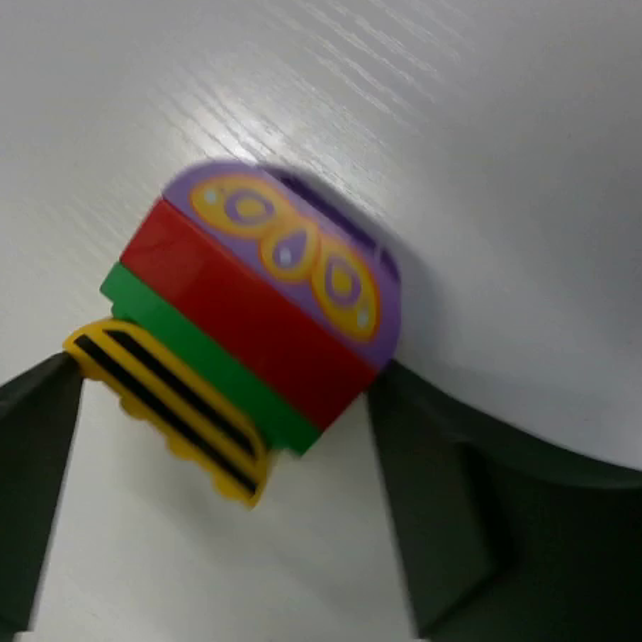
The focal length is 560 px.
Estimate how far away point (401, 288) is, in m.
0.144
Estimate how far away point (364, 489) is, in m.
0.158
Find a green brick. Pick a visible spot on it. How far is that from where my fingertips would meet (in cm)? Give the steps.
Where the fingertips would meet: at (223, 371), depth: about 14.9 cm
Green brick: at (282, 425), depth: about 12.2 cm
Ahead = object depth - fingertip depth = 12.2 - 14.9 = -2.7 cm
Right of the fingertips: about 1.4 cm
Down from the fingertips: about 0.9 cm
Distance = sqrt(ahead^2 + right^2 + down^2) = sqrt((-2.7)^2 + 1.4^2 + 0.9^2) = 3.2 cm
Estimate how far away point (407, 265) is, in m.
0.143
